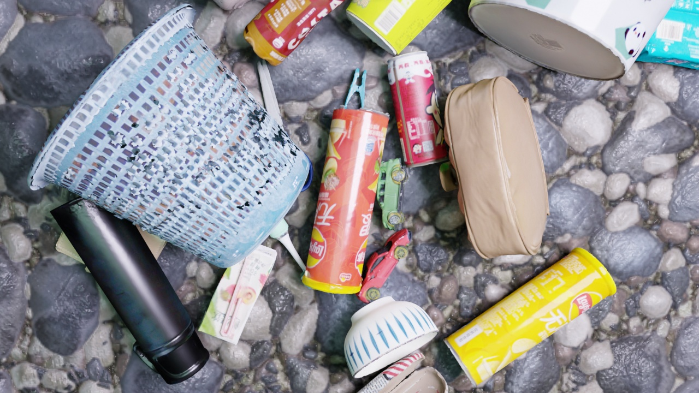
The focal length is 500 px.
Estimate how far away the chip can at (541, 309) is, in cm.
63.5
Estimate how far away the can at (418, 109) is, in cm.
61.2
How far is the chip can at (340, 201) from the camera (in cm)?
60.2
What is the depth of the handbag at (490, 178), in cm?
59.0
